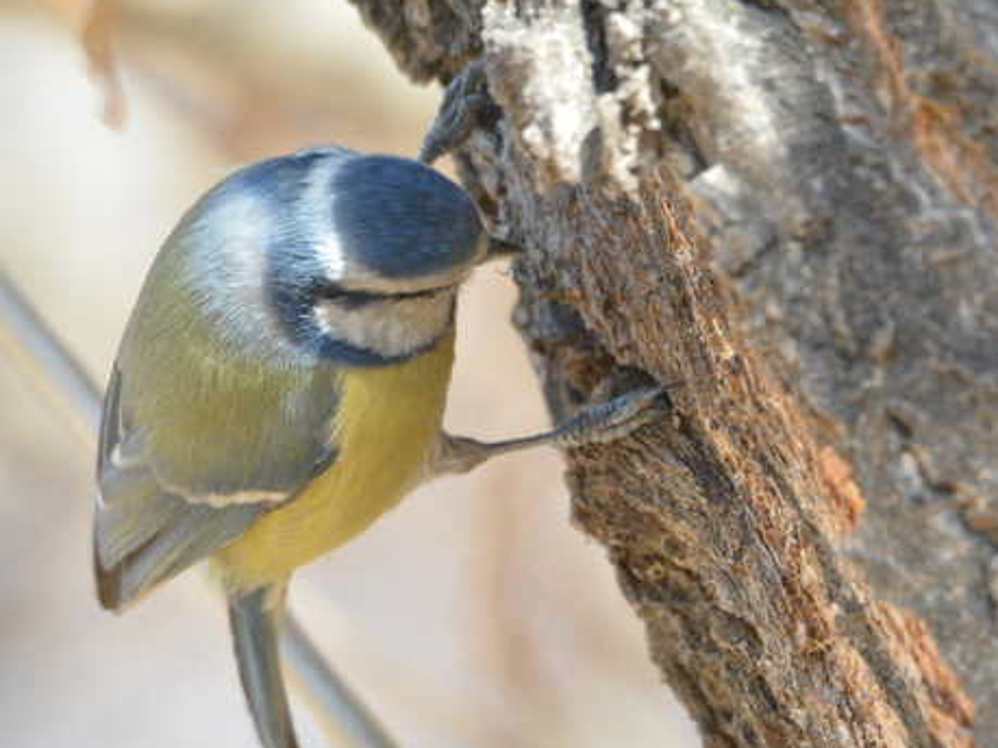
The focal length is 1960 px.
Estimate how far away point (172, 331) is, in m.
0.298
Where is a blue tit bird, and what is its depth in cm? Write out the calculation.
Position in the image: (290, 388)
Endpoints: (120, 609), (407, 159)
Apparent size = √((407 − 120)² + (609 − 159)²) = 534 px
True size ≈ 8.0 cm
Distance = focal length × true size / apparent size = 1960 × 8.0 / 534 = 29.4 cm
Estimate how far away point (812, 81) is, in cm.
19.5
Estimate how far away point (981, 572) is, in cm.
18.9
